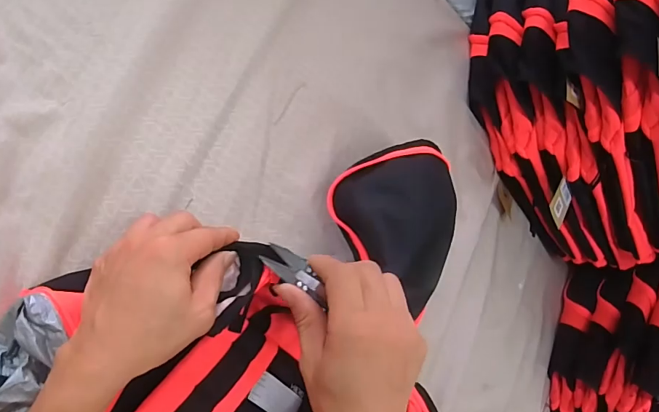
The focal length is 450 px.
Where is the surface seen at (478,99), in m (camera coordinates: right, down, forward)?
(0.260, -0.183, 0.714)

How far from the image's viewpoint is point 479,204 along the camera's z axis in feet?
2.19

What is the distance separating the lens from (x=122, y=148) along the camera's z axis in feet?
1.17

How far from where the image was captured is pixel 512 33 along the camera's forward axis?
66.1cm

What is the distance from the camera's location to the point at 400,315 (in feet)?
1.02

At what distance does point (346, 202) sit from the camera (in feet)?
1.49

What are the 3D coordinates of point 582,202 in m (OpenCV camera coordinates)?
(0.441, -0.025, 0.679)

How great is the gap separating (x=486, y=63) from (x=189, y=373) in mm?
647

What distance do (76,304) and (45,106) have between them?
0.586ft

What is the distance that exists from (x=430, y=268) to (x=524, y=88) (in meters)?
0.36

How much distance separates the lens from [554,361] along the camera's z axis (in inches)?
33.04

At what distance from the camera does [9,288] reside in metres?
0.28

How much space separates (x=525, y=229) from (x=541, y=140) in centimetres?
19.5

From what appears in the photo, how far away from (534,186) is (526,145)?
9.0 centimetres

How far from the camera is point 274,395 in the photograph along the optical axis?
0.38 meters

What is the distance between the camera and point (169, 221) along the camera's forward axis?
12.53 inches

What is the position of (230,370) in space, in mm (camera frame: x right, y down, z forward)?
(-79, 136, 346)
